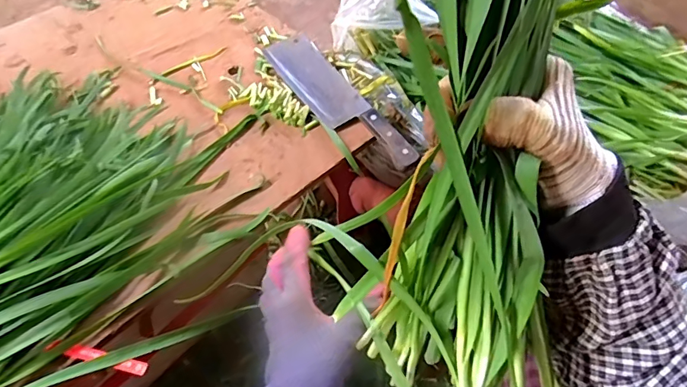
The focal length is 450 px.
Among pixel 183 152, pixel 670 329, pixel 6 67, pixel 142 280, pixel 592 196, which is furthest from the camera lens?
pixel 6 67

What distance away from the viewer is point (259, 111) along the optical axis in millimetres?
596

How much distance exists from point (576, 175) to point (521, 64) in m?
0.065

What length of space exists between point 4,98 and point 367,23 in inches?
18.94

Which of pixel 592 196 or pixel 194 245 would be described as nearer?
pixel 592 196

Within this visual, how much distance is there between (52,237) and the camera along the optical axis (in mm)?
457

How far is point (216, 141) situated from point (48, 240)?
0.211 meters

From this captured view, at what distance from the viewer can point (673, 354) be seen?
27.3 cm

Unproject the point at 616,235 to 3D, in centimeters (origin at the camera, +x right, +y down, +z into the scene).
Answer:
(15.7, 2.4, 26.1)

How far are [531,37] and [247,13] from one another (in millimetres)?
611

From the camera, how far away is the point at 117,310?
45.2 cm

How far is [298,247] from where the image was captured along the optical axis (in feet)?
1.290

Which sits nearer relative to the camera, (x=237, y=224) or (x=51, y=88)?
(x=237, y=224)

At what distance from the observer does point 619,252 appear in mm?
255

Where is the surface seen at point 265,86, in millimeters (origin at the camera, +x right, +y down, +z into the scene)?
(-107, -146, 620)

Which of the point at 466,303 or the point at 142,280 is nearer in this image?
the point at 466,303

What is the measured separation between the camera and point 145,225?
1.618 feet

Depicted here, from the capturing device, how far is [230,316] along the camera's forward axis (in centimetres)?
48.6

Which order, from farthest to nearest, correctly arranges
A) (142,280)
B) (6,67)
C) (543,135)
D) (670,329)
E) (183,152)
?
(6,67), (183,152), (142,280), (670,329), (543,135)

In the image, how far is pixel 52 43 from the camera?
2.178ft

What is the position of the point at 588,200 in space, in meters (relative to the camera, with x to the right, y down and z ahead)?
(0.135, 0.004, 0.250)

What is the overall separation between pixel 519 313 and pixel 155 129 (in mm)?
485

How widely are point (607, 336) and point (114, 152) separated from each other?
51.7 centimetres
